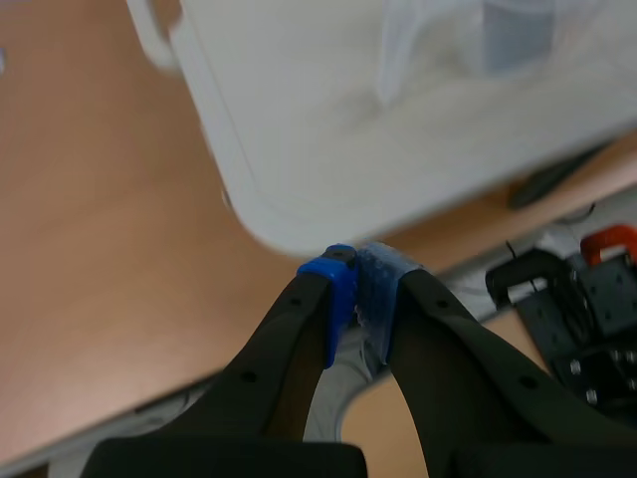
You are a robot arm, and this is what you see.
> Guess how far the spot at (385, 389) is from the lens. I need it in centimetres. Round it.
42 cm
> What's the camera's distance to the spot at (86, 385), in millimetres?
484 mm
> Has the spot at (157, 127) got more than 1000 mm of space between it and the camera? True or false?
false
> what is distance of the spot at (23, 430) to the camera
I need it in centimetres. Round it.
49 cm
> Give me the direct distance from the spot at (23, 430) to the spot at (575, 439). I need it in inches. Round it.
25 in
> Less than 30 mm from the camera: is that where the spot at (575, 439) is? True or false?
false
